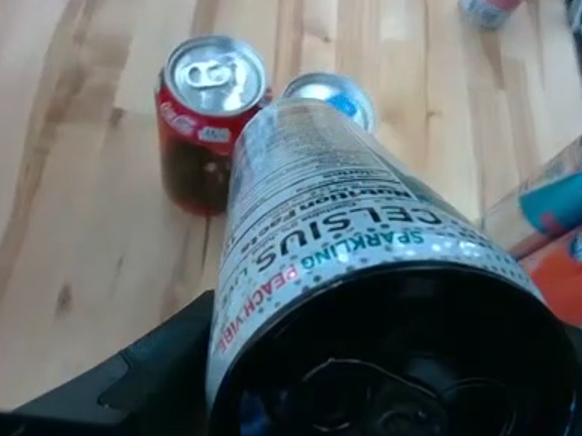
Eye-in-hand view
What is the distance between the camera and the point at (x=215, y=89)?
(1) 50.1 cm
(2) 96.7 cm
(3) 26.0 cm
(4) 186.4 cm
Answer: 3
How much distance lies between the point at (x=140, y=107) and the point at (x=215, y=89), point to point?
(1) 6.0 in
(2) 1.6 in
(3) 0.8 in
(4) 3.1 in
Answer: 1
